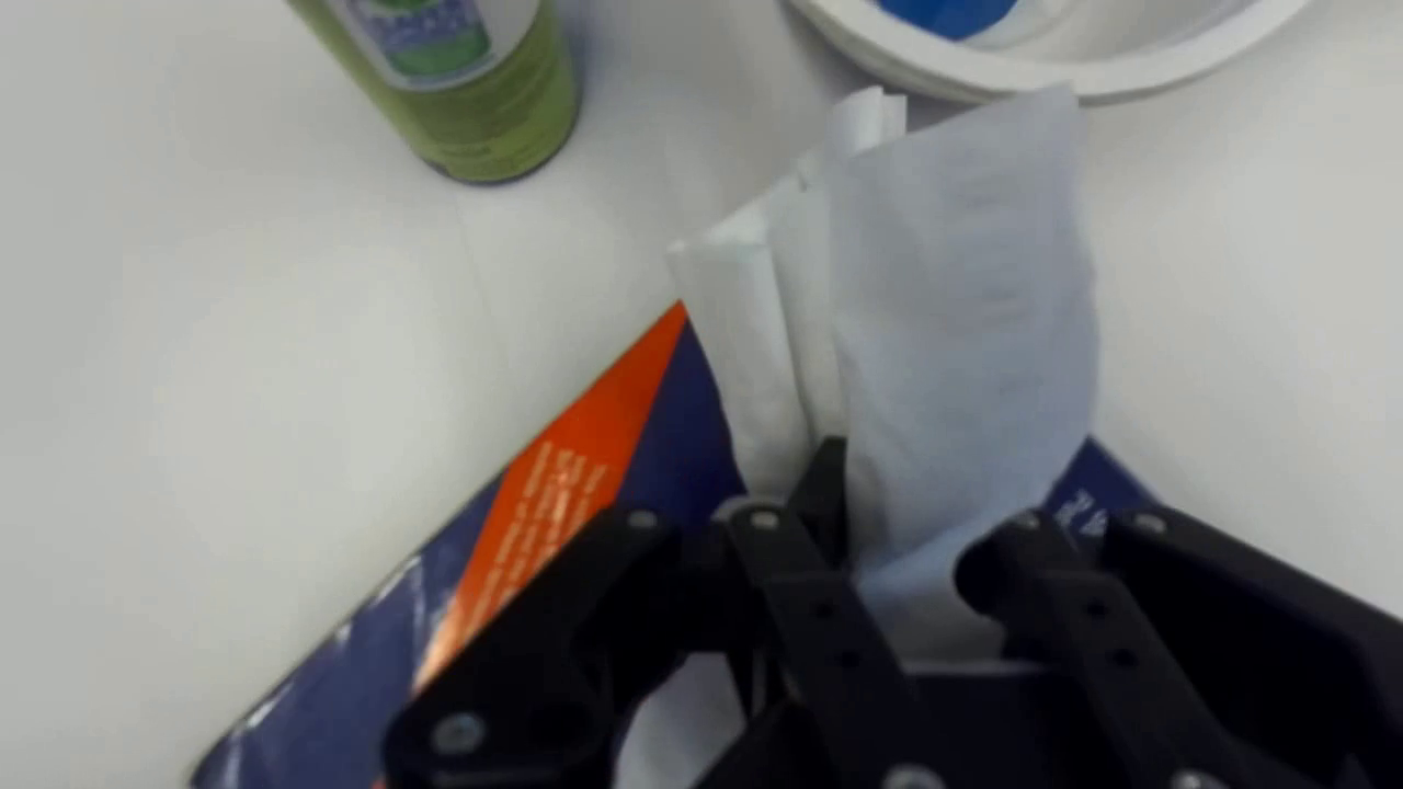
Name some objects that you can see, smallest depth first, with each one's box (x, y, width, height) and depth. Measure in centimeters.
blue and orange box: [191, 305, 958, 484], 17.3 cm
green can: [290, 0, 289, 183], 17.8 cm

